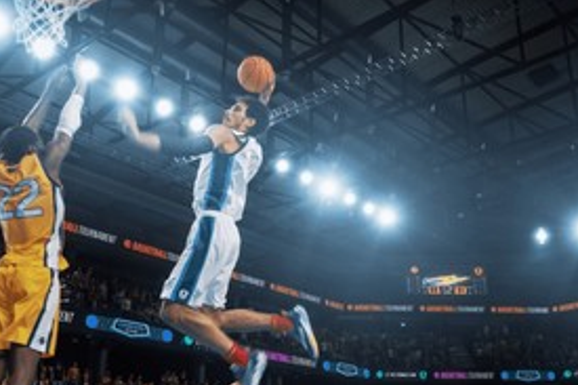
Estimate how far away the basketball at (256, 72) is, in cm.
412.9
